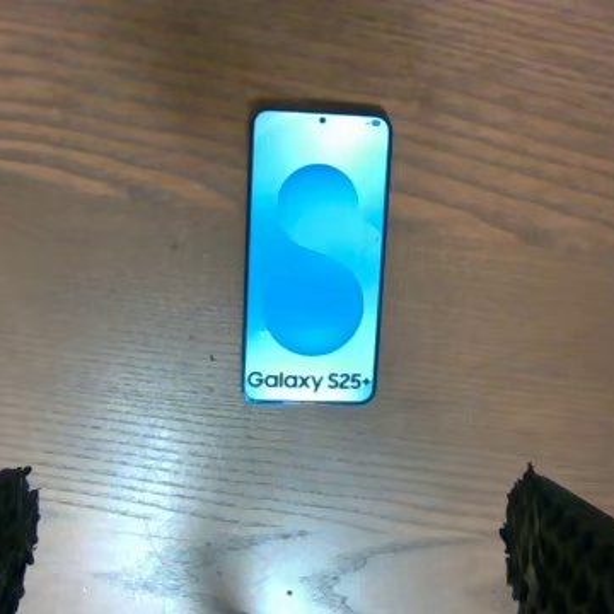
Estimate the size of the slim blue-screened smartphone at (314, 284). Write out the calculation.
True size: about 15.7 cm
Opposite edges: (311, 401), (321, 110)
Apparent size = sqrt((321 - 311)^2 + (401 - 110)^2) = 291 px
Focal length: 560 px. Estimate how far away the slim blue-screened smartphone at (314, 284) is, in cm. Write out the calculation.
Distance = focal length * true size / apparent size = 560 * 15.7 / 291 = 30.2 cm
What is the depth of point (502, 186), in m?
0.311
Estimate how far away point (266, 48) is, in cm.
29.0
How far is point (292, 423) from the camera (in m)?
0.318
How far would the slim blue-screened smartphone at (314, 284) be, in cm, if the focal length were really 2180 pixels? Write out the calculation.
Distance = focal length * true size / apparent size = 2180 * 15.7 / 291 = 117.6 cm
